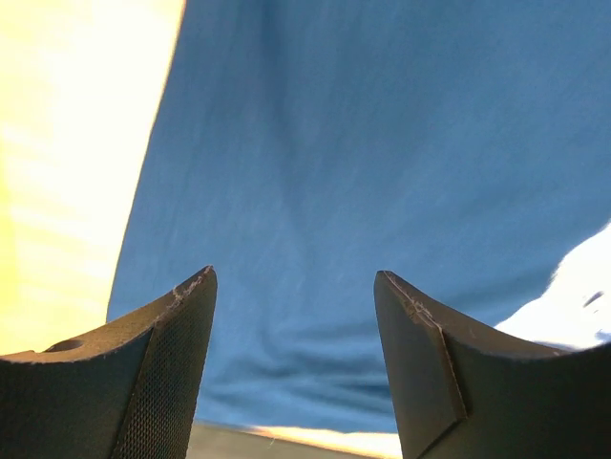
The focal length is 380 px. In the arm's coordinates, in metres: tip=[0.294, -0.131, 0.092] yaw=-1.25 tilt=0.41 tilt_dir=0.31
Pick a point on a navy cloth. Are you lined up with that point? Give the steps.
Navy cloth: at (338, 141)
Where the gripper would land: (298, 199)
Gap right in the picture ≈ 0.022 m
Gap up in the picture ≈ 0.035 m
Picture right, in the arm's axes = (cos(yaw), sin(yaw)) = (cos(-1.25), sin(-1.25)) = (0.315, -0.949)
Picture up, in the arm's axes = (-sin(yaw), cos(yaw)) = (0.949, 0.315)
Move = gap right * picture right + gap up * picture up = 0.022 * (0.315, -0.949) + 0.035 * (0.949, 0.315) = (0.040, -0.010) m
New position = tip + move = (0.294, -0.131) + (0.040, -0.010) = (0.334, -0.141) m
Distance to move = sqrt(0.040^2 + (-0.010)^2) = 0.041 m
Lined up (within 0.02 m)? 0.041 >= 0.02, so no
